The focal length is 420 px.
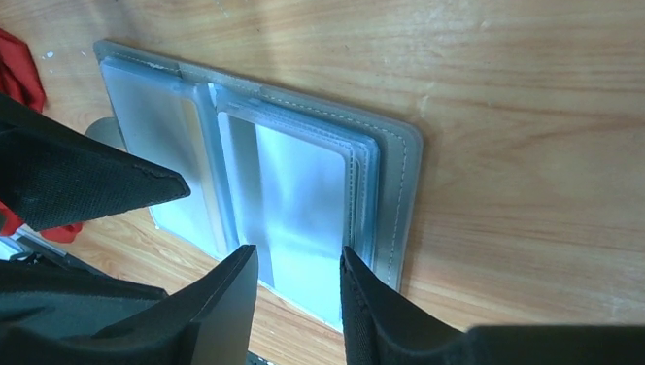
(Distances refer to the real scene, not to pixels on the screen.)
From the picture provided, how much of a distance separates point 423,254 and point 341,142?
51 millimetres

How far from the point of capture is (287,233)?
0.163 metres

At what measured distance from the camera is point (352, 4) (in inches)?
4.44

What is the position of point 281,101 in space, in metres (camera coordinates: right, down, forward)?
(-0.014, -0.027, 0.141)

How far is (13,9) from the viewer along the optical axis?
223mm

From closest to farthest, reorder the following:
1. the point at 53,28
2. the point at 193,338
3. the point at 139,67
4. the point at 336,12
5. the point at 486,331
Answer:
the point at 486,331, the point at 193,338, the point at 336,12, the point at 139,67, the point at 53,28

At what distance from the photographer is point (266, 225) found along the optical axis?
0.554ft

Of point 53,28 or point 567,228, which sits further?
point 53,28

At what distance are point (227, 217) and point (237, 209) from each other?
0.039 ft

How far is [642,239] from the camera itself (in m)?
0.101

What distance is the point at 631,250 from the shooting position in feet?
0.340

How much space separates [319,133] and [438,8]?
48 millimetres

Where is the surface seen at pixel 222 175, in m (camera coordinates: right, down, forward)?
(-0.041, -0.003, 0.169)

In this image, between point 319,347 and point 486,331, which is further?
point 319,347

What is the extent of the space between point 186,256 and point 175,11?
6.34 inches

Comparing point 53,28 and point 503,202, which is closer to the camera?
point 503,202

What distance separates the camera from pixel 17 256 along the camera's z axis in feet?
1.698

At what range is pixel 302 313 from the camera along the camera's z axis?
0.216 metres

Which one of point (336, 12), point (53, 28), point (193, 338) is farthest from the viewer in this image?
point (53, 28)

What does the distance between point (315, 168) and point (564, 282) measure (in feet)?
0.263

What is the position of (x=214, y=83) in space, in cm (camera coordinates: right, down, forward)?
(-4.0, -3.6, 15.6)

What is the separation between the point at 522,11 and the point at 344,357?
0.596 ft

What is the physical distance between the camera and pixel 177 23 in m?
0.156
